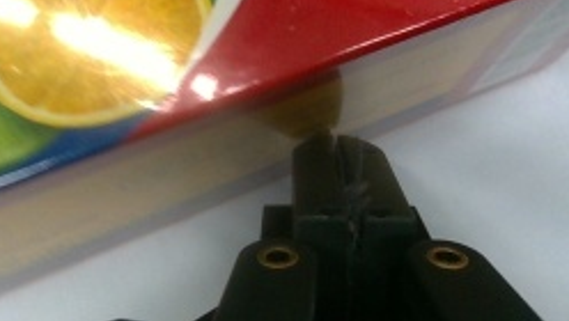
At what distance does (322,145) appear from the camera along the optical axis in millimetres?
103

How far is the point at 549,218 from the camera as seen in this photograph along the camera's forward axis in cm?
16.2

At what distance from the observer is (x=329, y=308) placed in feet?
0.260

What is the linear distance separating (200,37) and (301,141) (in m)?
0.031

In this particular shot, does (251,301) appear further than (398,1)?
No

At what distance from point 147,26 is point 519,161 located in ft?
0.423

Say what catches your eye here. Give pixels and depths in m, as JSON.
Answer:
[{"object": "box", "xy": [83, 53], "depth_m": 0.092}]

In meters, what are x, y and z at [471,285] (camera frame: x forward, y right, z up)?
(0.066, 0.025, -0.016)

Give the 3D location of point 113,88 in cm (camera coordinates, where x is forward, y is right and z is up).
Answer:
(9.1, -3.1, 1.3)

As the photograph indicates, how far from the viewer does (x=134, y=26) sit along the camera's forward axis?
0.309 ft

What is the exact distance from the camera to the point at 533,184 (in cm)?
16.4

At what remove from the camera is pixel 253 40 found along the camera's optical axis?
96 millimetres

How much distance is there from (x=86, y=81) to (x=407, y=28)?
6.3 cm

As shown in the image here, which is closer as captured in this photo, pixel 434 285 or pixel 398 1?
pixel 434 285

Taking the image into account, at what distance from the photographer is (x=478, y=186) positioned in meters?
0.162

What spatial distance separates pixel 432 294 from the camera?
0.210 feet

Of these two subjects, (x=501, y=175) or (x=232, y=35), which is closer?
(x=232, y=35)

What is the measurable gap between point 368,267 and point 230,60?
46 millimetres
